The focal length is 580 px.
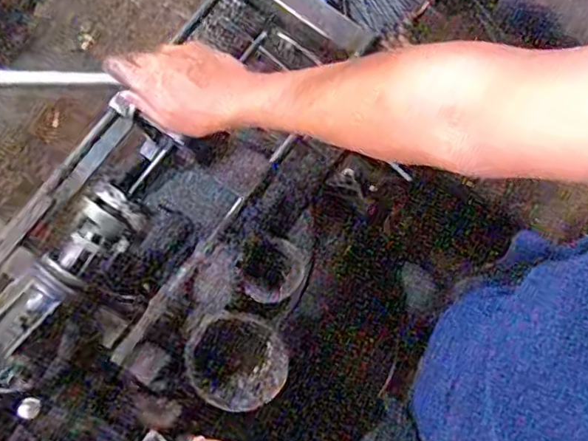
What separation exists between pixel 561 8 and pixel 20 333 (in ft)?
4.074

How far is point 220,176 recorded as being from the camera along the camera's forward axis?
735mm

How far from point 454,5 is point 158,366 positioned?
3.826 ft

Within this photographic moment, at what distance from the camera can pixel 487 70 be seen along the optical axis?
33.5 centimetres

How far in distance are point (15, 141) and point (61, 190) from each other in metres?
0.730

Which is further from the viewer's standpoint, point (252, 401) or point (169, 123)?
point (252, 401)

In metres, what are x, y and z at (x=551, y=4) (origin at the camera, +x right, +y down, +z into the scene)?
(0.595, -0.497, 1.263)

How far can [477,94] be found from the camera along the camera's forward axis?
1.108ft

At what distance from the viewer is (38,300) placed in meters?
0.672

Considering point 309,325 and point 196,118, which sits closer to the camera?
point 196,118

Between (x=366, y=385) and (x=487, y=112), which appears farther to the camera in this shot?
(x=366, y=385)

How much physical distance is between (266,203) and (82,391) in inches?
12.77

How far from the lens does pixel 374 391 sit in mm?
760

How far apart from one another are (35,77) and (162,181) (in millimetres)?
204

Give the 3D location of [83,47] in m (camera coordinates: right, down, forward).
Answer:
(-0.525, -0.438, 1.489)

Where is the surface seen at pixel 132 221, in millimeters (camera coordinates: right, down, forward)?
(-180, -1, 680)

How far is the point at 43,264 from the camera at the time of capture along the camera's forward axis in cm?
67.9

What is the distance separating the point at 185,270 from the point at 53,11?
3.347ft

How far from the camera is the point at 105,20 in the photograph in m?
1.498

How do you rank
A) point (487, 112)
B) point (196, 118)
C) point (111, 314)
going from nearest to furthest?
point (487, 112) → point (196, 118) → point (111, 314)

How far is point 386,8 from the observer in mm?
1461

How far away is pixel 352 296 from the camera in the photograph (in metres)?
0.770

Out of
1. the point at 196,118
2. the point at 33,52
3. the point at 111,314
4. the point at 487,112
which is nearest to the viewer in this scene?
the point at 487,112
